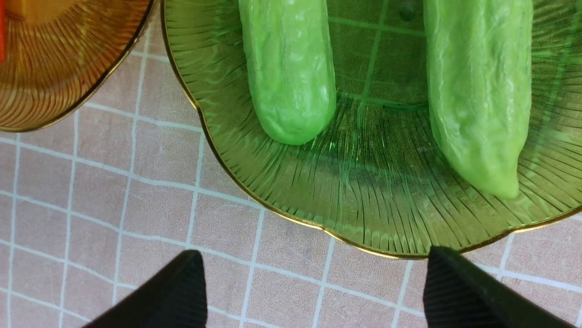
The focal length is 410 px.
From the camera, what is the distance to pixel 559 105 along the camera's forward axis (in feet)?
0.715

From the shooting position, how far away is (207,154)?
0.269 m

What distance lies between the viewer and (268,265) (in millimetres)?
274

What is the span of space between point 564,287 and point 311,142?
16.7 centimetres

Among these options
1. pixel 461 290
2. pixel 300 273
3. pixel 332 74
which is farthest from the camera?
pixel 300 273

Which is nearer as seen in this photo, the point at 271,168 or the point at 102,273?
the point at 271,168

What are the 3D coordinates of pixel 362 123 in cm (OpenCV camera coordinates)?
(3.7, -2.9, 24.6)

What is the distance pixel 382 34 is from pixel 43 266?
0.291m

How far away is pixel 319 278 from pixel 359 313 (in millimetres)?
34

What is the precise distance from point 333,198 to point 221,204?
80mm

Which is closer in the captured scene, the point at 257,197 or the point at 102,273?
the point at 257,197

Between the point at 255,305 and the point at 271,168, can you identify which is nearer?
the point at 271,168

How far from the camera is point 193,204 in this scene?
278mm

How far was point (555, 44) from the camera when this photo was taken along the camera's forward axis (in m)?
0.218

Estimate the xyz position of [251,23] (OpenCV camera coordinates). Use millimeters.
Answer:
(-24, -74, 206)

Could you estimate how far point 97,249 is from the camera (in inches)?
11.67

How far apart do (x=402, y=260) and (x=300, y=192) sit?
0.078 m

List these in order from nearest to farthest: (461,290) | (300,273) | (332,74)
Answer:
(461,290) < (332,74) < (300,273)

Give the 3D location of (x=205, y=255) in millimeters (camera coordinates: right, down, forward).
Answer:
(-64, 57, 282)

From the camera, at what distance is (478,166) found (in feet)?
0.651

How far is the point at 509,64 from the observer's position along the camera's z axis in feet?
0.603

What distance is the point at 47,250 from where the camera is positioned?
1.004 feet

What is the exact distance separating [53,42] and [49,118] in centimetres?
5.8
